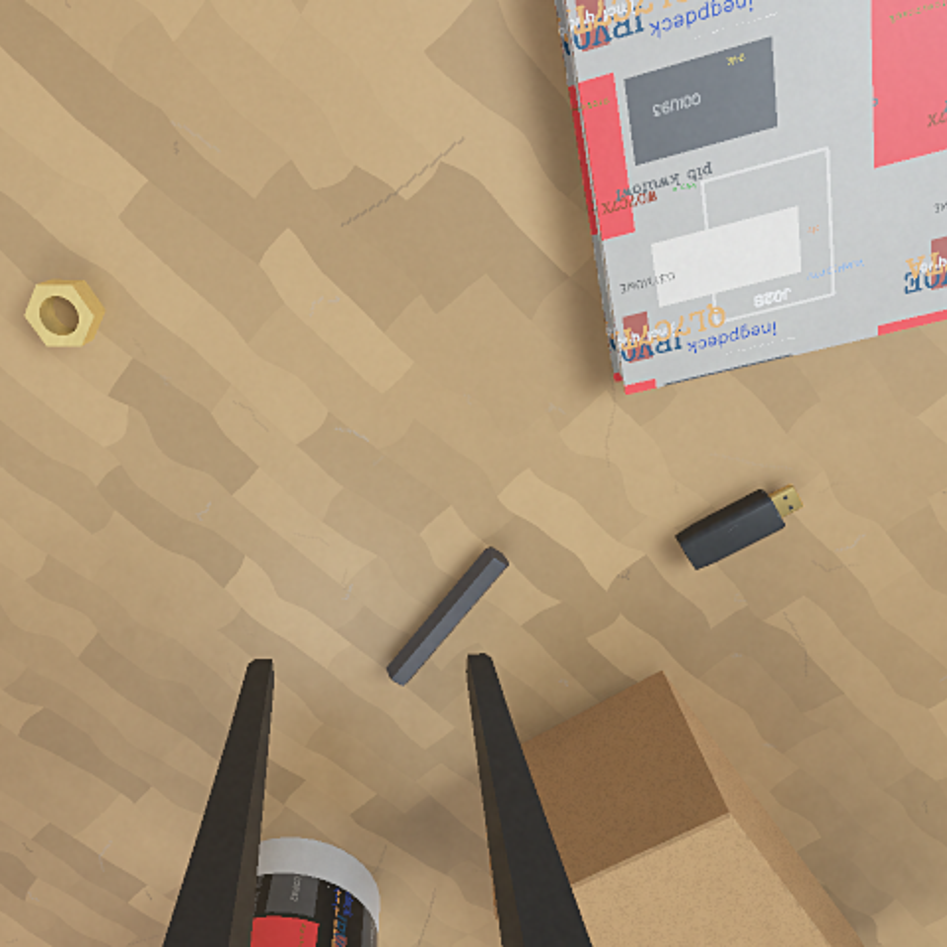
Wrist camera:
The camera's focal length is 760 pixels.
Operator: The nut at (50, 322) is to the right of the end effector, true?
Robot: no
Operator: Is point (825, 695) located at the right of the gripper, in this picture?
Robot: yes
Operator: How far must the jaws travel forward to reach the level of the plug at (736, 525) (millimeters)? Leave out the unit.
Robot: 78
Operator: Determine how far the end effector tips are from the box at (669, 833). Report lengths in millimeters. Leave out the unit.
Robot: 118
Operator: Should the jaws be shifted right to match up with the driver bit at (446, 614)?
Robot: yes
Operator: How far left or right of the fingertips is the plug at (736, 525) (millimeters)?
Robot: right by 104
